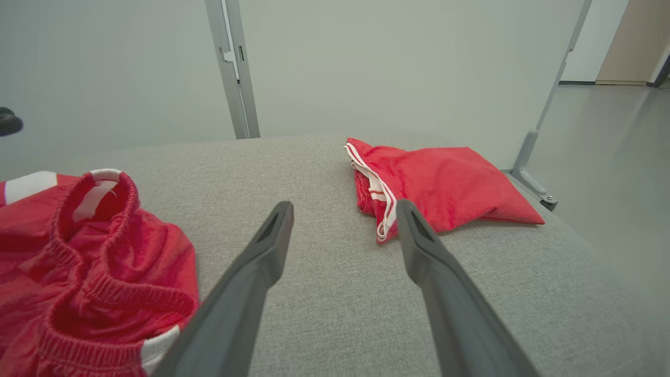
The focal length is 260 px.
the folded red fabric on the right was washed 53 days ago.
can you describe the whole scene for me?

two gripper fingers point out over a grey surface, with a crumpled heap of red and white fabric on the left and a neater folded red piece with white trim on the right. pale panels with metal posts stand behind them. off to the right there's a shiny floor and part of a wall in the background.

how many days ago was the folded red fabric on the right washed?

it was washed 53 days ago.

How far does the camera sit from point (125,255)?

Looks like 6.9 in.

Find the depth of point (369,37).

Depth: 26.1 in.

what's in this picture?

a gripper's two dark fingers reach over a grey surface with red and white fabric items on it, in front of a pale partition.

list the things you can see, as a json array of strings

["gripper fingers", "crumpled red and white fabric", "folded red fabric with white trim", "grey surface", "pale partition panels", "metal posts", "floor"]

Nearer to camera: the folded garment at (439,184), or point (495,112)?

That's the folded garment at (439,184).

